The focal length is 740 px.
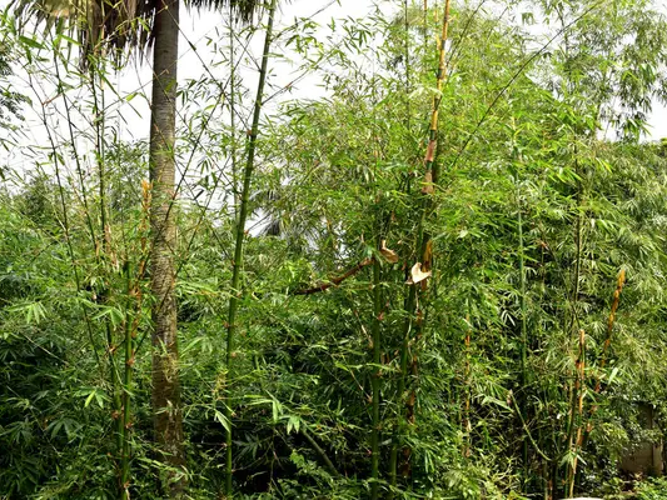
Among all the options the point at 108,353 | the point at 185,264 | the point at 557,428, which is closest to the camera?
the point at 108,353

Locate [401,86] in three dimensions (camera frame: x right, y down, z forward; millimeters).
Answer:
(281, -680, 3081)

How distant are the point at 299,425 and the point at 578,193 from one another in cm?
202

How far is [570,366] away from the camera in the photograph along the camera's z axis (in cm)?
383

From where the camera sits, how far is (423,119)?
291 centimetres

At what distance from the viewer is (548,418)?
4.11 metres

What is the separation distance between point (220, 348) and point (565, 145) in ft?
6.09

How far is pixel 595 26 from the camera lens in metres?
4.20

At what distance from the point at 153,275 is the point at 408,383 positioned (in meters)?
1.13

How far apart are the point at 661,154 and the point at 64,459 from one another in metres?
6.32

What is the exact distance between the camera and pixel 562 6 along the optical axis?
3728 mm

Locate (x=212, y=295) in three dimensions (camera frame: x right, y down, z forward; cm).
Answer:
(-44, 17, 270)

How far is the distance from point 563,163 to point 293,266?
154 cm

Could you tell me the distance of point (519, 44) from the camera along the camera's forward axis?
3867 mm

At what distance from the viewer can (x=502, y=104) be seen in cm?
304

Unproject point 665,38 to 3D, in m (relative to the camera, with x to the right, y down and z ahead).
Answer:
(2.00, -1.28, 4.46)

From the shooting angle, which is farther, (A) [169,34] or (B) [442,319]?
(A) [169,34]

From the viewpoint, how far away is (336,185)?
3182 millimetres

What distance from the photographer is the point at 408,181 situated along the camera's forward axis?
290 centimetres

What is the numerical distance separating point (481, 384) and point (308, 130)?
4.68 ft

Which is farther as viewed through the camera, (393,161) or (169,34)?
(169,34)

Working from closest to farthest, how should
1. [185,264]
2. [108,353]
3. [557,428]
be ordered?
[108,353]
[185,264]
[557,428]

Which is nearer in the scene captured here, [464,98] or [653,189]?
[464,98]
